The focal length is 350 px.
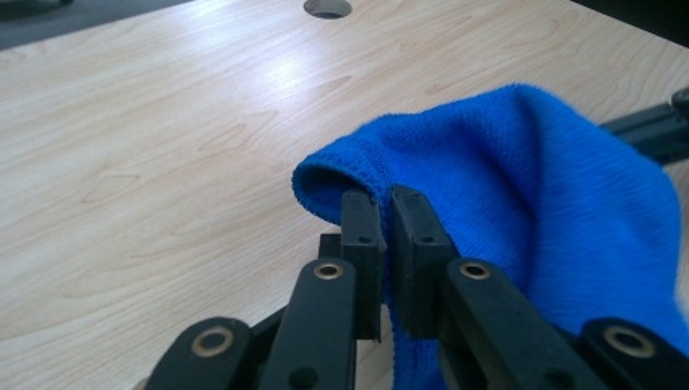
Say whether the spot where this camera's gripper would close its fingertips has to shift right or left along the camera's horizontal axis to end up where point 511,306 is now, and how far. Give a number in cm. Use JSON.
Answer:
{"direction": "right", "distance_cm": 1.9}

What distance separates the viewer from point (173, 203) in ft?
0.656

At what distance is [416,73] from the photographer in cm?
29.6

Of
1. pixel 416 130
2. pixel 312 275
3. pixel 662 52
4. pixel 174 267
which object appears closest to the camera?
pixel 312 275

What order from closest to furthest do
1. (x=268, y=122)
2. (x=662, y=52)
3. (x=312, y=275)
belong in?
1. (x=312, y=275)
2. (x=268, y=122)
3. (x=662, y=52)

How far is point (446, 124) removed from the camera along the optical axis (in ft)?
0.426

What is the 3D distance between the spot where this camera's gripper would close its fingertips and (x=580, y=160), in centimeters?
8.2

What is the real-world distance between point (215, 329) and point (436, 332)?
4.7cm

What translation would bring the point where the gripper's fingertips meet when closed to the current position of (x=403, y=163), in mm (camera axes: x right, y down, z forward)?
(13, -20, 21)

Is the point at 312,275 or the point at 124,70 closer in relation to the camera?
the point at 312,275

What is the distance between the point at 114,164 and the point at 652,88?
1.407 ft

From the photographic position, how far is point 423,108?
26.8cm

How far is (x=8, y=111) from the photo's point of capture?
0.236 m

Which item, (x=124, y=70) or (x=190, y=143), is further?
(x=124, y=70)

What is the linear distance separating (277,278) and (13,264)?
12.9 cm

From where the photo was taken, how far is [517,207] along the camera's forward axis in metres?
0.129

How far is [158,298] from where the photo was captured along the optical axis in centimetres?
16.7

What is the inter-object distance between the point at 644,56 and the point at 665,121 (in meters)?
0.247

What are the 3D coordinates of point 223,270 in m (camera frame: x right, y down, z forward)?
(-0.062, 0.038, 0.178)

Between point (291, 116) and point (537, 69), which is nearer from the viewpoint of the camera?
point (291, 116)

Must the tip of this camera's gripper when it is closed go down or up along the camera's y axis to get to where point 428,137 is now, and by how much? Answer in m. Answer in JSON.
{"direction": "up", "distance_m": 0.029}

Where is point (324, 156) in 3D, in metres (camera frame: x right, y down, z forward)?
(-0.007, -0.013, 0.116)

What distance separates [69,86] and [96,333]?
19.5 cm

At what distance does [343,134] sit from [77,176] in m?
0.165

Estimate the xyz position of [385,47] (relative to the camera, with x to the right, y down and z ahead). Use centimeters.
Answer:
(3.7, -13.3, 31.7)

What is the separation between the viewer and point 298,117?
0.826 feet

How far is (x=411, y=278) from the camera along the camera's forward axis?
79mm
